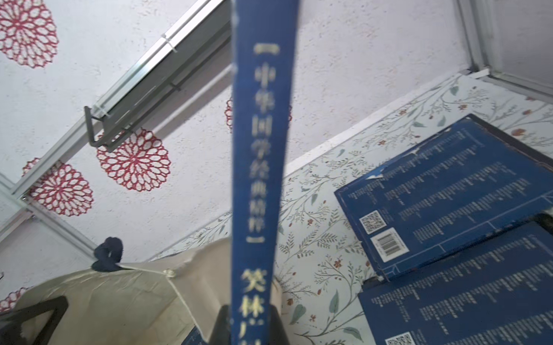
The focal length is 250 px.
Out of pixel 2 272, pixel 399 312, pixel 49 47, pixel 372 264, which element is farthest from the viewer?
pixel 2 272

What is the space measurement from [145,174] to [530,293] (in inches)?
30.58

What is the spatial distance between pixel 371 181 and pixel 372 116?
33.5 cm

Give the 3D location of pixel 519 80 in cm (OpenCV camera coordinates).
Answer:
(45.3, -16.1, 53.7)

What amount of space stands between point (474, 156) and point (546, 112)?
0.18 m

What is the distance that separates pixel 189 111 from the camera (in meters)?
0.63

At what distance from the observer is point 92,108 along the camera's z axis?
57.6 cm

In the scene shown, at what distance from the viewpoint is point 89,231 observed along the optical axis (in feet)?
2.63

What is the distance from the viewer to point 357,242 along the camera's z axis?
0.43m

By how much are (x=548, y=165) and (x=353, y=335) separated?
277mm

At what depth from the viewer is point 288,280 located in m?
0.45

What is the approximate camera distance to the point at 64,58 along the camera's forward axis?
0.54 meters

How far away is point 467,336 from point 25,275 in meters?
0.98

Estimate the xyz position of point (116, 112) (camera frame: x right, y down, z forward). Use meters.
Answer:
(-0.382, -0.133, 0.563)

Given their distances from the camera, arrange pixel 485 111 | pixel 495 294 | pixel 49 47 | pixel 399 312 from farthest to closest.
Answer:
pixel 49 47, pixel 485 111, pixel 399 312, pixel 495 294

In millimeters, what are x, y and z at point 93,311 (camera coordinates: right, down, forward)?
(-253, 179, 318)

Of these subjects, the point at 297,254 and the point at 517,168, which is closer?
the point at 517,168

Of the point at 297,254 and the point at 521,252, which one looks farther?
the point at 297,254

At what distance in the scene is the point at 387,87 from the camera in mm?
646

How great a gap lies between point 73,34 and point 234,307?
71.0 cm

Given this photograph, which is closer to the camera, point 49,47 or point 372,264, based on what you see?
point 372,264

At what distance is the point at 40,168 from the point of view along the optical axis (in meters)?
0.64

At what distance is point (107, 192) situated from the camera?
0.73 meters
